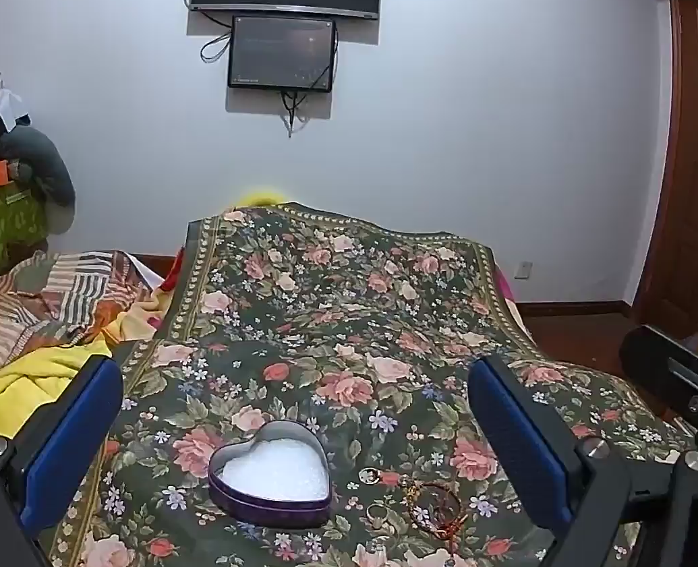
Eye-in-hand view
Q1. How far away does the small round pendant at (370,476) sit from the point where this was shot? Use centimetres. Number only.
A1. 36.1

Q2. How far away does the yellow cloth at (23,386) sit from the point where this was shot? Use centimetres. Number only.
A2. 40.0

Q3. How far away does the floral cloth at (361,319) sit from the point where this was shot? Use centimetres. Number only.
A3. 65.7

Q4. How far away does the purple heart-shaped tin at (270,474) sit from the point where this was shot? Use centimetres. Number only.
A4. 31.4

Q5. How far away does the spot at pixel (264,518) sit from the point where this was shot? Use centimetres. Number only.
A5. 28.0

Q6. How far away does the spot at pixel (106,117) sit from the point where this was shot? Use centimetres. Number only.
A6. 139.5

